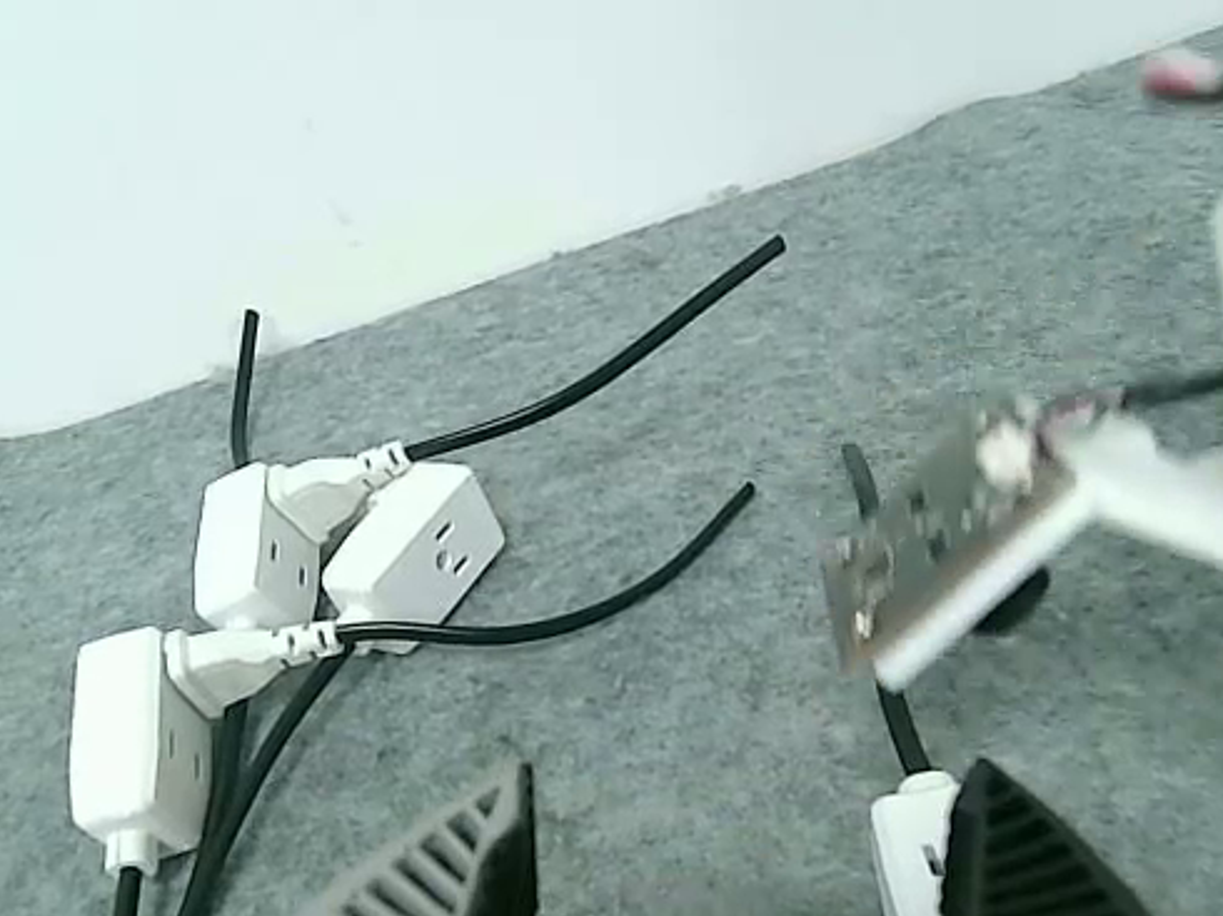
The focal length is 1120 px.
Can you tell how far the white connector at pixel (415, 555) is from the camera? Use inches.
11.5 inches
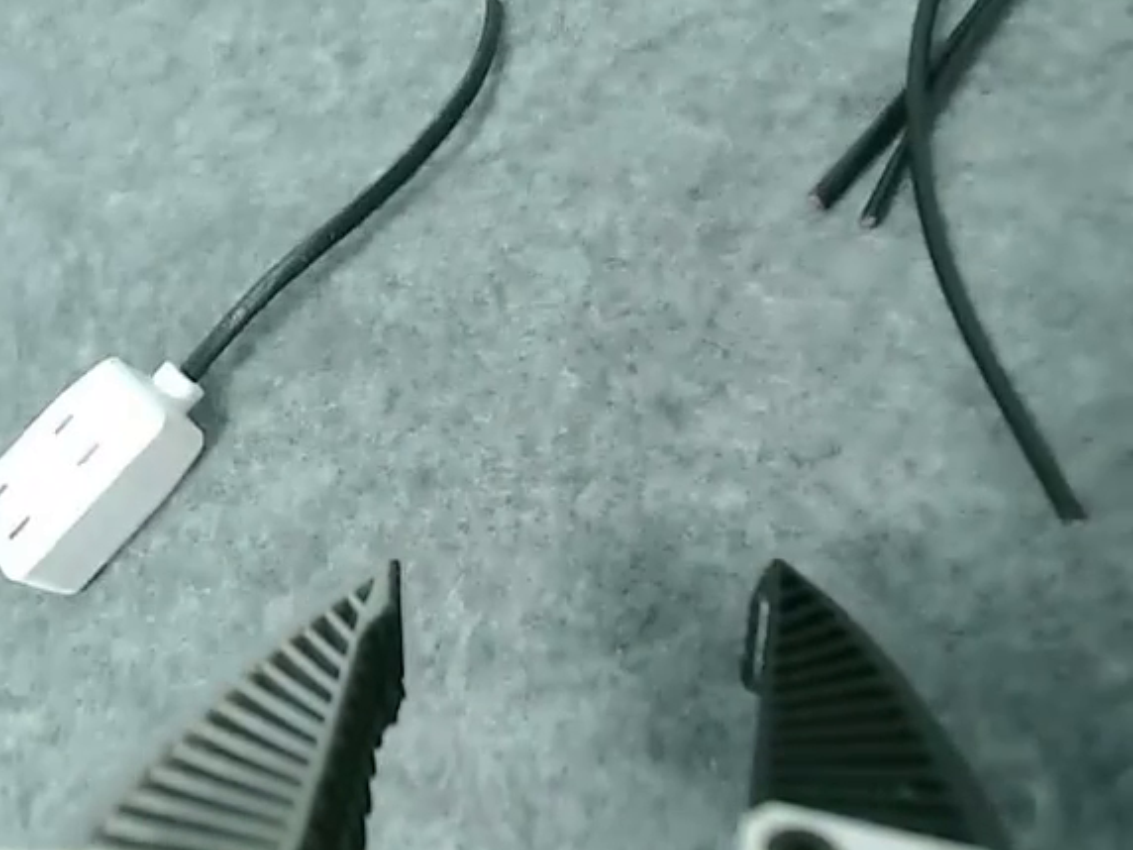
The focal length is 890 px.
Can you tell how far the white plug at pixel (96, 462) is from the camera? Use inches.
7.7 inches
